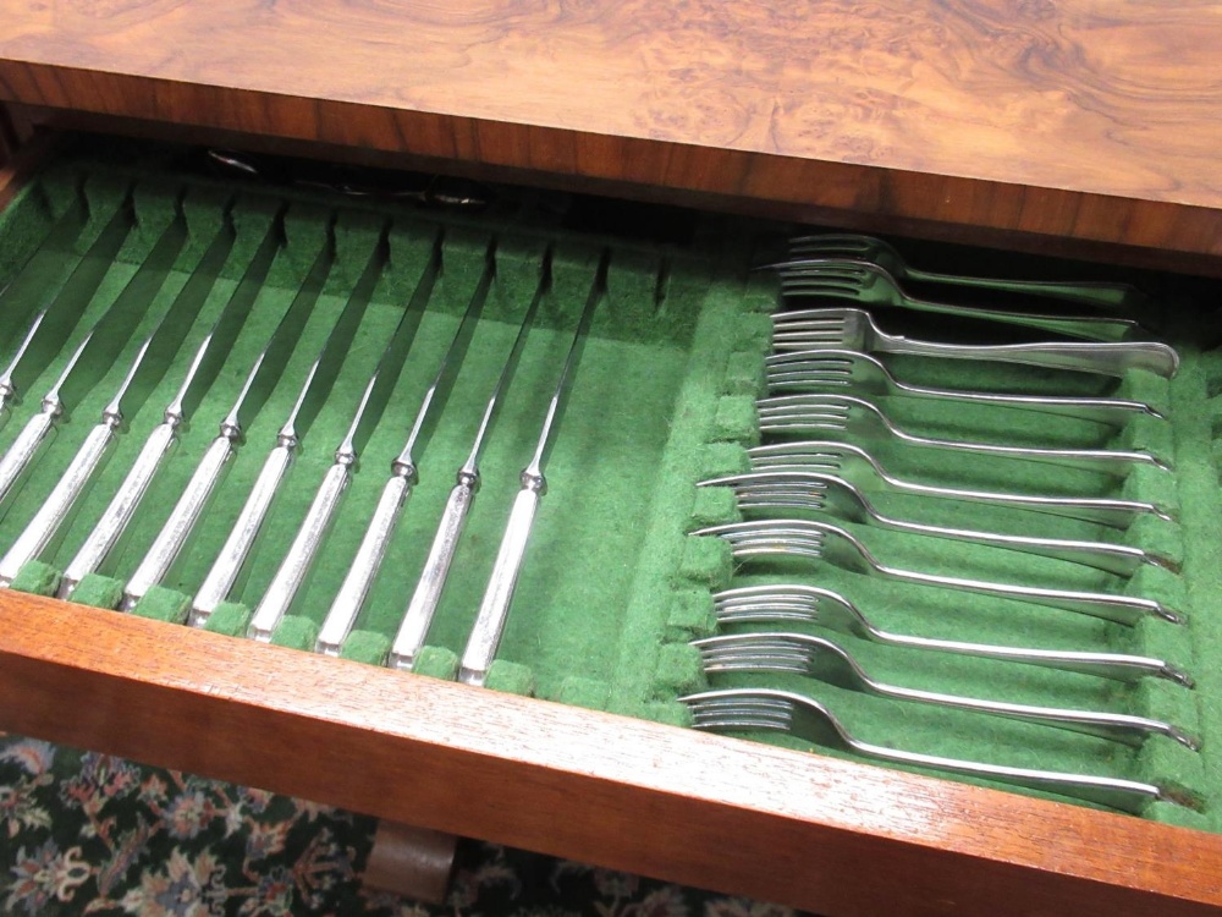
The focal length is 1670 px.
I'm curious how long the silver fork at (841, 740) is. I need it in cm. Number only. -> 20.2
